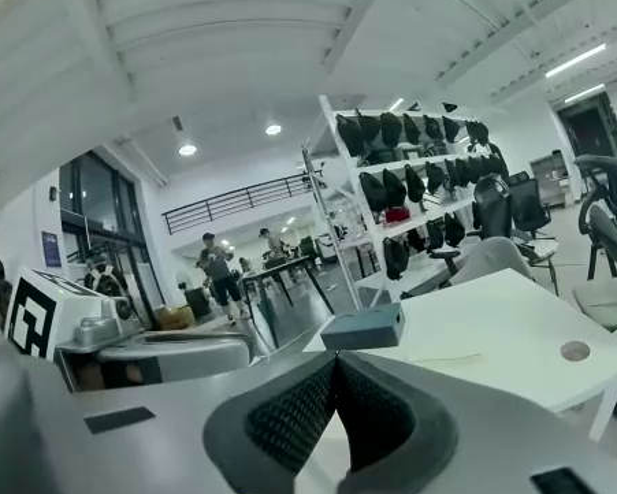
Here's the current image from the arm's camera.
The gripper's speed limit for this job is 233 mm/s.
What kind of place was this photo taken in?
A large indoor workspace
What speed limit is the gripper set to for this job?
233 mm/s
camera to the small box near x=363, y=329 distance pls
Approx. 55 cm.
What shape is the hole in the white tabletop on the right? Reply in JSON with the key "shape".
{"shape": "round"}
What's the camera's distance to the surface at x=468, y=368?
Approx. 31 cm.
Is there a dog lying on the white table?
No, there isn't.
